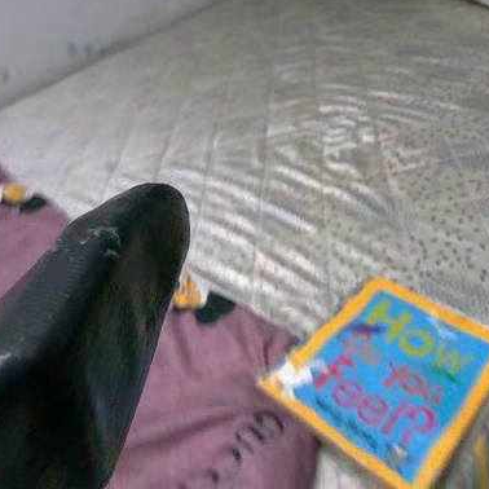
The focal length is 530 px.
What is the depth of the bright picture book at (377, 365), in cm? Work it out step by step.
Real span ≈ 15.9 cm
Endpoints: (320, 327), (469, 426)
Apparent span = √((469 - 320)² + (426 - 327)²) = 179 px
Distance from the camera = focal length · real span / apparent span = 530 · 15.9 / 179 = 47.1 cm
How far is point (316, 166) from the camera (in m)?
0.792
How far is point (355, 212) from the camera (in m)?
0.686
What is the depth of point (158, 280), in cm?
8.9
